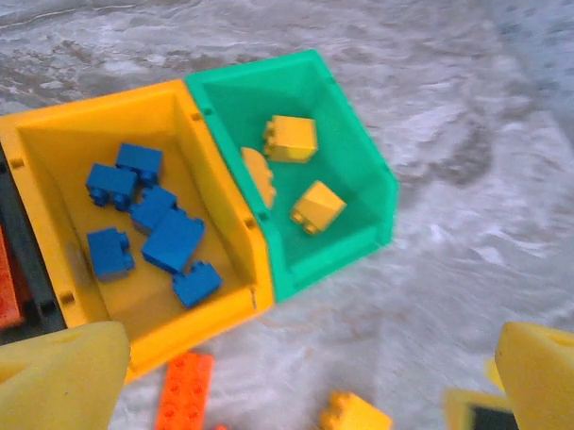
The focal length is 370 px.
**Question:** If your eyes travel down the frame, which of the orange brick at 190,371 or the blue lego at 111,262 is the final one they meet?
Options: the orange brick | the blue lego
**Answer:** the orange brick

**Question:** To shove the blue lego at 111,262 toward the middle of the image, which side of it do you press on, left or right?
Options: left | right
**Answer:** left

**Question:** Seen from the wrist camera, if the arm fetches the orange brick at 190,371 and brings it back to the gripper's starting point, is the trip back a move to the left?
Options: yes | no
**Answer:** no

